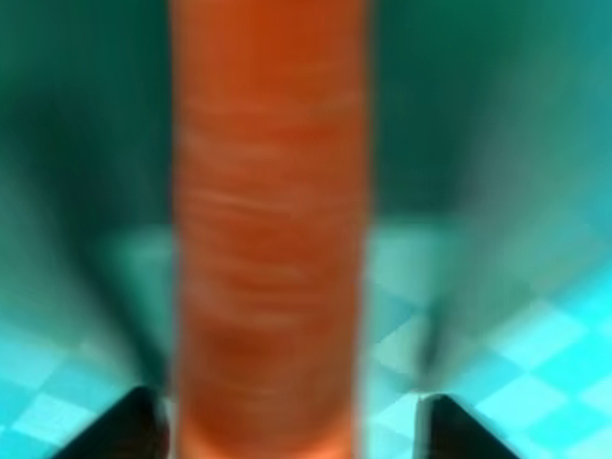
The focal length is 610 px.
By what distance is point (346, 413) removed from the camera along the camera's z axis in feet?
0.31

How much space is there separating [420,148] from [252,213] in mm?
22

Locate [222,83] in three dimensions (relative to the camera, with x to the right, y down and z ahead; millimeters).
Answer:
(-9, -15, 63)

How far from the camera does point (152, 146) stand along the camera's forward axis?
7.2 cm

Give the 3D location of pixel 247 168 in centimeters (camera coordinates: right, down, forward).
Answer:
(-0.7, -0.7, 6.9)

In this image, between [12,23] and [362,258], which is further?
[362,258]

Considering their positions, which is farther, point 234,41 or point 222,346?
point 222,346

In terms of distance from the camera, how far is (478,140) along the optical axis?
0.07 m

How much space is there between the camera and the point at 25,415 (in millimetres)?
103

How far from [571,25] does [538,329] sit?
1.89 inches

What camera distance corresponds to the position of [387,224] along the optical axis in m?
0.08

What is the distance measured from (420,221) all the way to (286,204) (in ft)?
0.06

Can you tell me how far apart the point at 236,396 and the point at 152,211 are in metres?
0.03

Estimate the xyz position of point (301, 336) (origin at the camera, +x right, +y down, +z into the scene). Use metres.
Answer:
(-0.001, 0.014, 0.082)

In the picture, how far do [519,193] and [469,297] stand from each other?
0.02 m

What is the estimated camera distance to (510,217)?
80 mm

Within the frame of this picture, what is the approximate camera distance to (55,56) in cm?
6.4

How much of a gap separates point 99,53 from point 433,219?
1.79 inches

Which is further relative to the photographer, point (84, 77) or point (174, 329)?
point (174, 329)

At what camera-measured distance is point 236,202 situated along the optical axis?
7.1 centimetres

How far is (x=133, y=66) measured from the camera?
0.214ft
